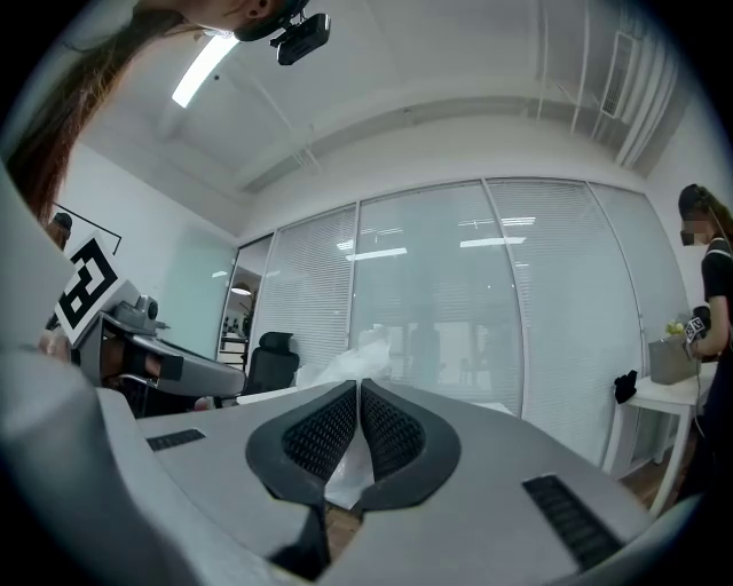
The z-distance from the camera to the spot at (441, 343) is ninety-two centimetres.
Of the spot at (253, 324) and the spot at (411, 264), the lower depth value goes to the spot at (411, 264).
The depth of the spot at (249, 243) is two hundred four centimetres.
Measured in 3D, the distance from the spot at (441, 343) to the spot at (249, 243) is two hundred fifty centimetres.
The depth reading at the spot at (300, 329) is one hundred thirty-two centimetres.
